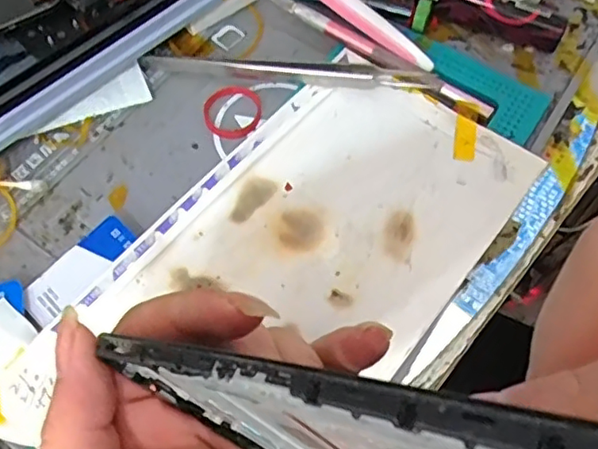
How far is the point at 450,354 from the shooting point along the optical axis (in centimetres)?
25.8

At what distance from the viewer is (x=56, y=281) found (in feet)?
0.85

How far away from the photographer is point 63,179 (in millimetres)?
287

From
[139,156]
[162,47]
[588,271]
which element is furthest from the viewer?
[162,47]

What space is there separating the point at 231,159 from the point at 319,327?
90mm

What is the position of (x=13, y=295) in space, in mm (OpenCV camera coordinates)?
(-119, 30, 252)

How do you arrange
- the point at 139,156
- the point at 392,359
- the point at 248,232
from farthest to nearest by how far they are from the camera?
the point at 139,156 → the point at 248,232 → the point at 392,359

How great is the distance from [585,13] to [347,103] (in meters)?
0.16

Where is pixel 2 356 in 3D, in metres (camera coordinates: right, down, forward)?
(-0.115, 0.051, 0.235)

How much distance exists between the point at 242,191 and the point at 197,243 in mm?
32

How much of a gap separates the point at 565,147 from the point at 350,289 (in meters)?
0.14

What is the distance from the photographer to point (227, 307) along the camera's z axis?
0.16m

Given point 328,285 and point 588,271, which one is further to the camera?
point 328,285

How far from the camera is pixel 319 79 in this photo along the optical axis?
0.31m

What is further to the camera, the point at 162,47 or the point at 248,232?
the point at 162,47

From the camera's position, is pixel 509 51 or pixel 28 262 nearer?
pixel 28 262

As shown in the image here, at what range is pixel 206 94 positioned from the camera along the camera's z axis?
31.1cm

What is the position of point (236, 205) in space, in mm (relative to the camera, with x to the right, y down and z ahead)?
(-28, -9, 270)

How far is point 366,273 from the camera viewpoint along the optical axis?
258mm

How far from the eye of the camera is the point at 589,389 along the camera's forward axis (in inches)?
3.64

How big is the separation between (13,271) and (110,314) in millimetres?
52

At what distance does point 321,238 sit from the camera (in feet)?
0.87

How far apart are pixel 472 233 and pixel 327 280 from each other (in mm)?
68
